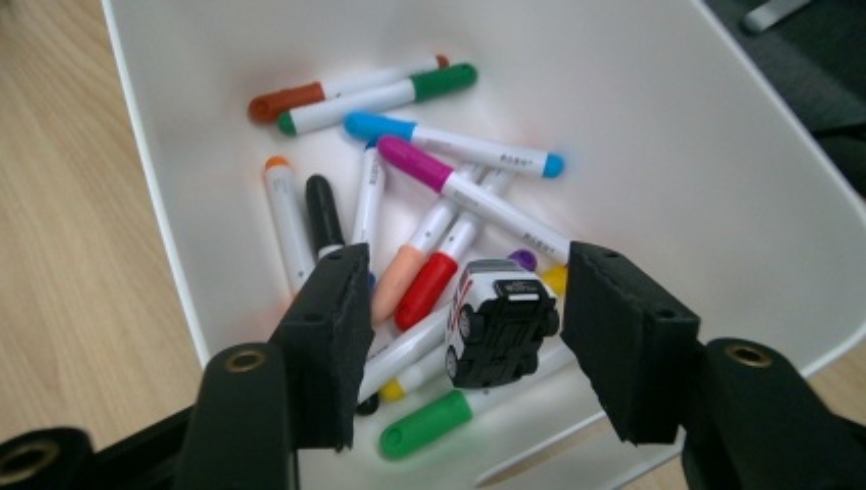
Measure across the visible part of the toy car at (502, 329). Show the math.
Actual size ~ 6.1 cm
Edges: (502, 260), (502, 384)
Size in the image = 384 - 260 = 124 px
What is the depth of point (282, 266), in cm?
25.1
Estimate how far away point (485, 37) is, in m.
0.27
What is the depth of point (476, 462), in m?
0.22
